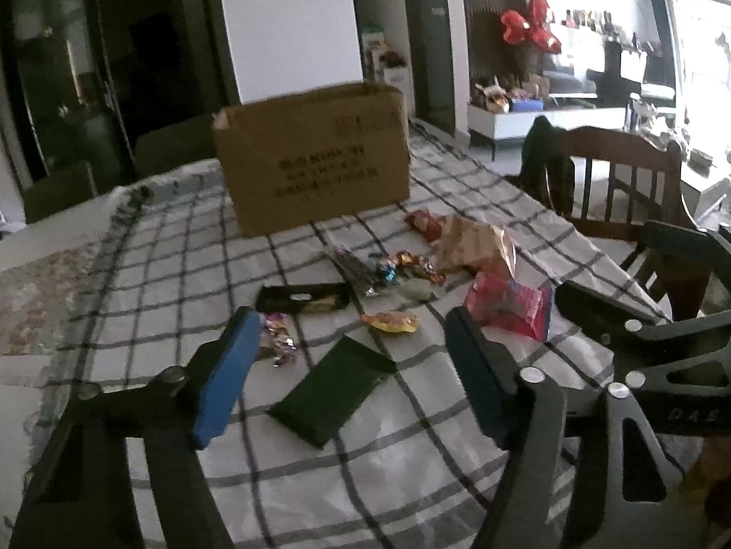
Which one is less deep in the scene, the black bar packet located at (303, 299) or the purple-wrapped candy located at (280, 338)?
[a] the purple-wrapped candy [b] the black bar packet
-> [a]
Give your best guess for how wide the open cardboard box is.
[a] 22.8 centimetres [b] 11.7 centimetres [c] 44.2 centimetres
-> [a]
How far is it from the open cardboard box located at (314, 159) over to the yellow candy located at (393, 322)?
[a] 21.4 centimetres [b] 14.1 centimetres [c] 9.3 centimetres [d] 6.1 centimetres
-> [a]
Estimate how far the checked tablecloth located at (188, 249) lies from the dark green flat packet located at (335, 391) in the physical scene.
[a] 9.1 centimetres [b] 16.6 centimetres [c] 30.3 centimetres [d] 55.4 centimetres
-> [c]
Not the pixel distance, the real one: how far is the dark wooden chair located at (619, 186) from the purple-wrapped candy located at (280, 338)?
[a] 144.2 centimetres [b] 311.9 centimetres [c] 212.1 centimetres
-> [c]
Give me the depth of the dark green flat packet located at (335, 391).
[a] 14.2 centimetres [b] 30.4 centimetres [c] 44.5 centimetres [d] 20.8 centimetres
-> [d]
